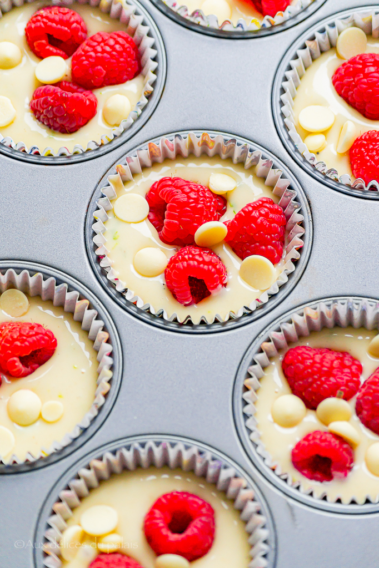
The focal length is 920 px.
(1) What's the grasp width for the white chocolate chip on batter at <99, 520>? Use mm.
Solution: Roughly 11 mm
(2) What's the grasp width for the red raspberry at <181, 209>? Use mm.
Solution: Roughly 23 mm
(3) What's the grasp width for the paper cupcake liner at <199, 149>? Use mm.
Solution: Roughly 69 mm
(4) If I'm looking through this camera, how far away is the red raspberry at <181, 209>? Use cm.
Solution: Roughly 29.8 cm
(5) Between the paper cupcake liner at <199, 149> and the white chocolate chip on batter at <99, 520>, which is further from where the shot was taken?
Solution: The paper cupcake liner
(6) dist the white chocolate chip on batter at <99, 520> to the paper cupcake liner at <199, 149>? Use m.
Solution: Roughly 0.130 m
